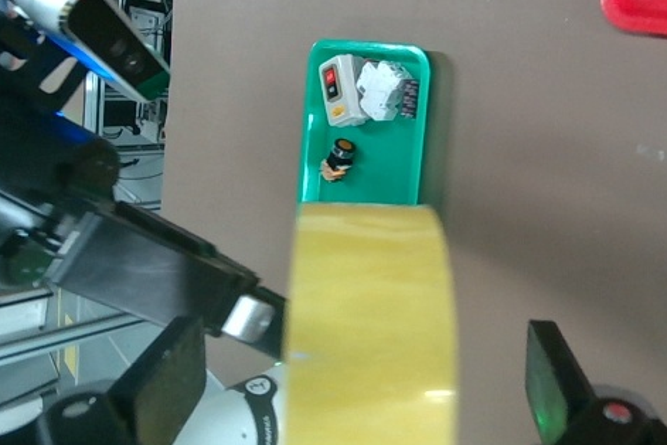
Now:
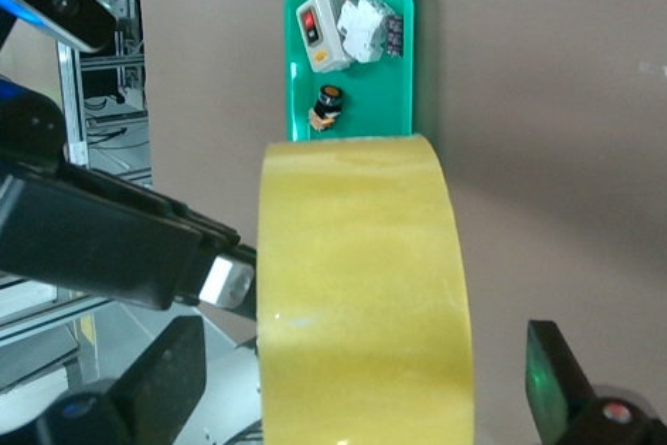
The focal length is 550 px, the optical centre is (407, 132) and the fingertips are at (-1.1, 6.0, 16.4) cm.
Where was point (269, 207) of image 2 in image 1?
[300, 258]
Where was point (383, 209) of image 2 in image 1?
[391, 267]
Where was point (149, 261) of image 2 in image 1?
[188, 293]
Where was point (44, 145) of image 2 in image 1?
[104, 184]
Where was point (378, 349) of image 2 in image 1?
[380, 383]
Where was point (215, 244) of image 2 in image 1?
[243, 284]
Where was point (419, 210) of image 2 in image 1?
[422, 271]
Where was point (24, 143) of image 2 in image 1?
[90, 182]
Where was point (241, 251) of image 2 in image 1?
[262, 292]
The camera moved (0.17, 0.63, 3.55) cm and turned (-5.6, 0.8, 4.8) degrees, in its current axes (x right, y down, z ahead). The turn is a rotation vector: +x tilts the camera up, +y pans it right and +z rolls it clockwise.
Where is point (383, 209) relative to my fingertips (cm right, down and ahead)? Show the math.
In image 1: (391, 267)
Lens distortion: small
With the camera's turn undone = (391, 267) rotated by (5.6, -0.8, -4.8) degrees = (393, 212)
Parallax in x = 393 - 383 = 10 px
Pixels from centre = 393 - 407 = -14 px
Depth = (focal length * move right - pixels from centre * move ahead) / parallax = (550 * 0.17 - (-14) * 3.55) / 10 = (93.5 - (-49.7)) / 10 = 143.2 / 10 = 14.3 cm
Right of the camera = (x - centre x) * depth / focal length = (383 - 407) * 14.3 / 550 = -0.6 cm
Down from the camera = (y - centre y) * depth / focal length = (209 - 132) * 14.3 / 550 = 2.0 cm
From the fingertips = (right, down, depth) - fingertips = (-0.6, 2.0, 14.3) - (-1.1, 6.0, 16.4) = (0.5, -4.0, -2.1) cm
Between the fingers? no
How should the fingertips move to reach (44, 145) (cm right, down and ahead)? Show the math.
In image 1: (104, 184)
Lens distortion: small
With the camera's turn undone = (104, 184) rotated by (5.6, -0.8, -4.8) degrees = (99, 156)
Parallax in x = 99 - 44 = 55 px
Pixels from centre = 99 - 407 = -308 px
Depth = (focal length * move right - pixels from centre * move ahead) / parallax = (550 * 0.17 - (-308) * 3.55) / 55 = (93.5 - (-1093.4)) / 55 = 1186.9 / 55 = 21.6 cm
Right of the camera ≈ -14.5 cm
Down from the camera ≈ 0.5 cm
From the fingertips = (right, down, depth) - fingertips = (-14.5, 0.5, 21.6) - (-1.1, 6.0, 16.4) = (-13.4, -5.5, 5.2) cm
Between the fingers? no
